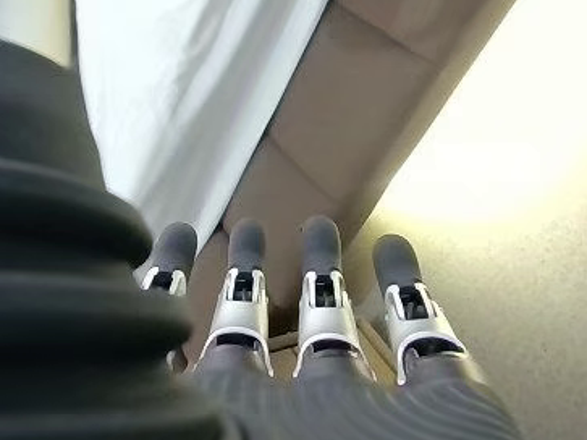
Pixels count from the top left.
1. how far is pixel (222, 130) from pixel (401, 321) in real life
(in centimeters) Digits only.
58.8
2. how far is pixel (385, 175) from pixel (524, 211) in real life
(in centimeters) Digits only.
18.2
3. how far is pixel (249, 115) from pixel (114, 122) in real life
(in centimeters) Digits only.
20.7
4. How far away from the viewer does pixel (401, 321) sit (centimeters)? Digits only.
14.6
5. Quick one: depth of pixel (222, 130) (centimeters)? Digits only.
69.5
6. what depth is pixel (316, 249) at
(in centimeters) Digits only.
17.8
